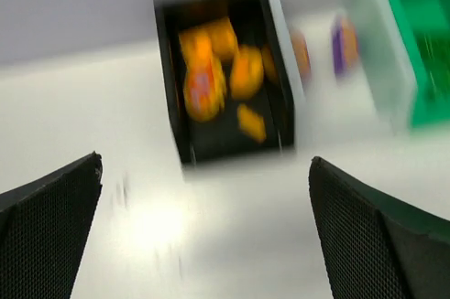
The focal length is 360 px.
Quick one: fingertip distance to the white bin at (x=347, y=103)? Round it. 32 cm
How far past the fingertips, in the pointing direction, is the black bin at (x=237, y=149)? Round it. 14 cm
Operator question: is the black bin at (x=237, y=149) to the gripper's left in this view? no
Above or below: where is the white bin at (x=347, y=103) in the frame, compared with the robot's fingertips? above
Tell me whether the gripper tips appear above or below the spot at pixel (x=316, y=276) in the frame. above
